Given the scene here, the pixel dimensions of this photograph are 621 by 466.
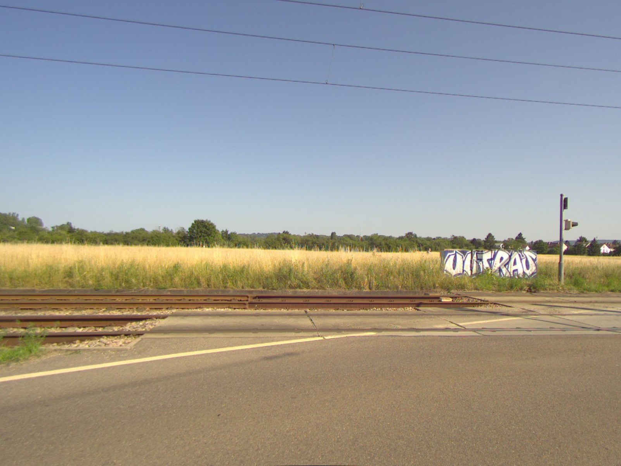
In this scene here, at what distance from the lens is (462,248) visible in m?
15.0

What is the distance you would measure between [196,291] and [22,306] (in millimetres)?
3799

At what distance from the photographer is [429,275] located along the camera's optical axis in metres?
12.7

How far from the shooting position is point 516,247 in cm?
1537

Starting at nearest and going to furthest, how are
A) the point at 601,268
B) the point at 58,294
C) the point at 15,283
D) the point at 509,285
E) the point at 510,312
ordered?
the point at 510,312, the point at 58,294, the point at 15,283, the point at 509,285, the point at 601,268

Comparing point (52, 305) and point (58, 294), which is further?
point (58, 294)

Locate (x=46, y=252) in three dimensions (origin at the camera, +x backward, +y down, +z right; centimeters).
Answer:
(-1155, 56, -785)

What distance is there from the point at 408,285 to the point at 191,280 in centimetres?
683

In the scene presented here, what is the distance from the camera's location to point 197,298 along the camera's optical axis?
9.07 metres

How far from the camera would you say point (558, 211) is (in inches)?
529

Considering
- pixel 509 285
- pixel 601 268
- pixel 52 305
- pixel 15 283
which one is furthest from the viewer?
pixel 601 268

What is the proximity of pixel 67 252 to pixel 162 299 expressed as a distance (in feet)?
16.3

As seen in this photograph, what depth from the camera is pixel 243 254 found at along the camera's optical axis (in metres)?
12.3

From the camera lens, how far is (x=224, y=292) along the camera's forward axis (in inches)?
418

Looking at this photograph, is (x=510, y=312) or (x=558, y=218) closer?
(x=510, y=312)

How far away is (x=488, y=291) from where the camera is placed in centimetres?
1130

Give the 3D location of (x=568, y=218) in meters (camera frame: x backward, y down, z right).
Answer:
(-13.37, -0.51, 9.18)

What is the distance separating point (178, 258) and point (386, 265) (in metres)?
6.72

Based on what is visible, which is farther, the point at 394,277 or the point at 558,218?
the point at 558,218

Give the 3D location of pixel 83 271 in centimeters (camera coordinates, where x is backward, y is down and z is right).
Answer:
(-1146, 109, -671)

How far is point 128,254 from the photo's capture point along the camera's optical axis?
12404 mm

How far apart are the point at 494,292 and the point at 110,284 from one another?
1123 cm

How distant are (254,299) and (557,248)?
11.0 metres
